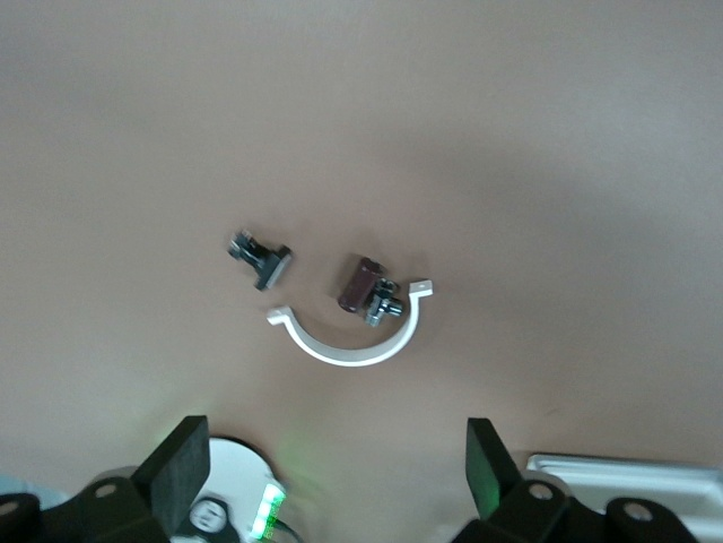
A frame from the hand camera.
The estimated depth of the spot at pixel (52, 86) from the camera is 44 centimetres.
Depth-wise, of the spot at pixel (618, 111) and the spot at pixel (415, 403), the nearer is the spot at pixel (618, 111).
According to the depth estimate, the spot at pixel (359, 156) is 45 centimetres from the camera.
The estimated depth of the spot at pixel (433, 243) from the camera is 49 centimetres.
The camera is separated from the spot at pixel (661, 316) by 52 centimetres.
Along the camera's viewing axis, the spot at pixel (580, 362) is 56 centimetres out.
